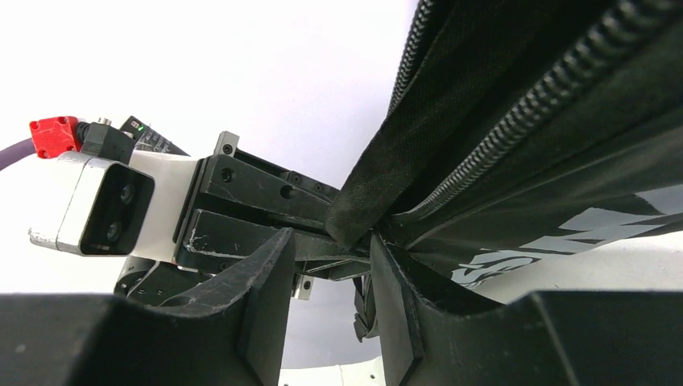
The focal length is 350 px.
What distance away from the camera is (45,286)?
62.6 centimetres

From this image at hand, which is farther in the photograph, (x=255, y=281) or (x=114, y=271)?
(x=114, y=271)

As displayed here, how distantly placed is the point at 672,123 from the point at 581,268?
398mm

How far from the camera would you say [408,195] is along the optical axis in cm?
12.0

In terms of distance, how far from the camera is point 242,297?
75 mm

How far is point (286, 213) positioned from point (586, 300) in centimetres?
16.0

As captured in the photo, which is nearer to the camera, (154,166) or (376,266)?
(376,266)

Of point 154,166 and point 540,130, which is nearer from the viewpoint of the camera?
point 540,130

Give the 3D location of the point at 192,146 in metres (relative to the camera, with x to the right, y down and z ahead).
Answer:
(-0.283, -0.088, 0.674)

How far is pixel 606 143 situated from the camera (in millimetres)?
67

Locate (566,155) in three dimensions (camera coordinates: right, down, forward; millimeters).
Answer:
(48, -8, 73)

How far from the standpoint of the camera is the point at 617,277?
35.0 cm

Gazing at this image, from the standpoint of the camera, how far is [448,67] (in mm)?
72

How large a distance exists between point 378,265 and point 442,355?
0.06 metres

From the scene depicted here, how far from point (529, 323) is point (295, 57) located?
2.431 feet

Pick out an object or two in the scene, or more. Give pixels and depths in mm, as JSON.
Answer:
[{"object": "zipper", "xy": [515, 112], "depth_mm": 67}]

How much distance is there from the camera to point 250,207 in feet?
0.60

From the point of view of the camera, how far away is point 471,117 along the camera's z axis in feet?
0.27
